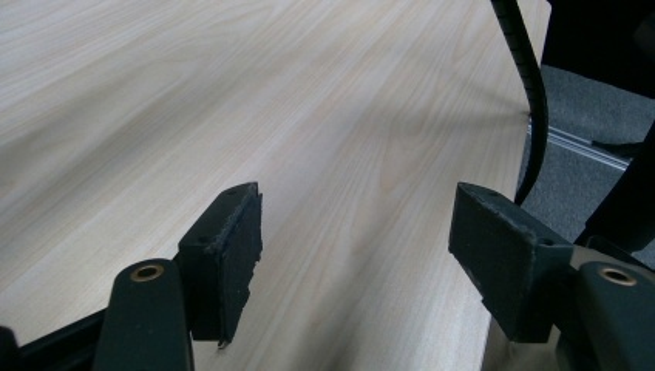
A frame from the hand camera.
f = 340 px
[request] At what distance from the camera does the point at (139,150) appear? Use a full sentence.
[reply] Along the camera's viewing axis, the point at (139,150) is 18.9 cm out.
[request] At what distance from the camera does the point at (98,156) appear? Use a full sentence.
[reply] Along the camera's viewing axis, the point at (98,156) is 18.4 cm out.
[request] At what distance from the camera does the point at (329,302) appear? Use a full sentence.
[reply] Along the camera's viewing axis, the point at (329,302) is 14.8 cm out.
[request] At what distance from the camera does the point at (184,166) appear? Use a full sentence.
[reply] Along the camera's viewing axis, the point at (184,166) is 18.6 cm out.
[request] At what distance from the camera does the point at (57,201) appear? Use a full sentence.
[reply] Along the camera's viewing axis, the point at (57,201) is 16.5 cm out.
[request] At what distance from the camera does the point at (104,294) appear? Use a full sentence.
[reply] Along the camera's viewing axis, the point at (104,294) is 14.1 cm out.
